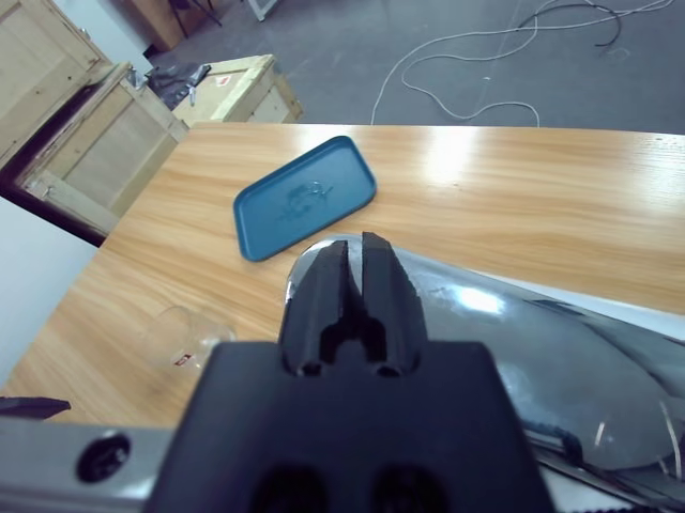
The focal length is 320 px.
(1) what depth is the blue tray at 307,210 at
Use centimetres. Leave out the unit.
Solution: 49.9
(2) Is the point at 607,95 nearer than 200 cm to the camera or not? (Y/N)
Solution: Y
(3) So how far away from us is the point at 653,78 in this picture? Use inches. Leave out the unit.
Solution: 49.3
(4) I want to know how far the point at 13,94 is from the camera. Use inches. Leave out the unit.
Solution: 27.9
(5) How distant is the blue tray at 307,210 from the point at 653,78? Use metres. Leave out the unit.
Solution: 1.669
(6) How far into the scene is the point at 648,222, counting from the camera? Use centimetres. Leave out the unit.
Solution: 32.0
